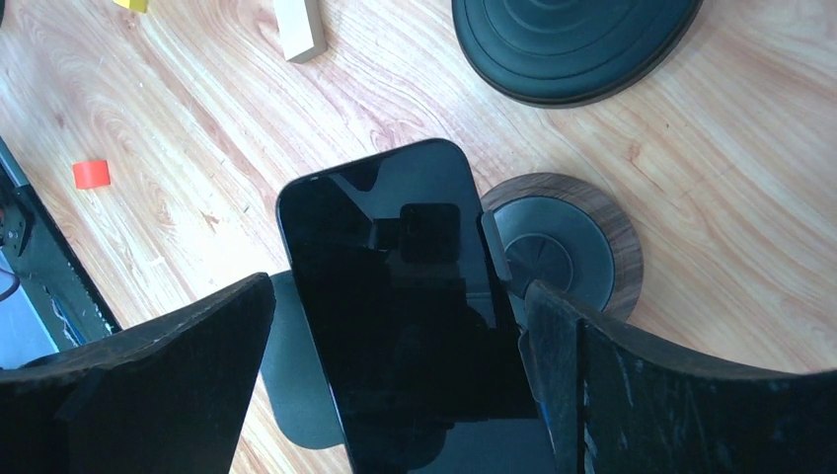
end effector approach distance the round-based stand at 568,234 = 45 mm
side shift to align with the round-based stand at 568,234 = right by 77 mm
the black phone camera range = 141 mm
